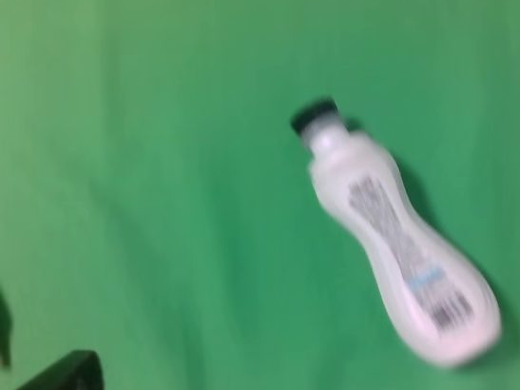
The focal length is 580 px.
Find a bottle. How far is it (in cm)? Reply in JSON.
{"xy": [440, 302], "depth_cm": 28.0}
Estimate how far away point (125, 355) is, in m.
0.322
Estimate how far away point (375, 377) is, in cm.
30.6
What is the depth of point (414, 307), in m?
0.282
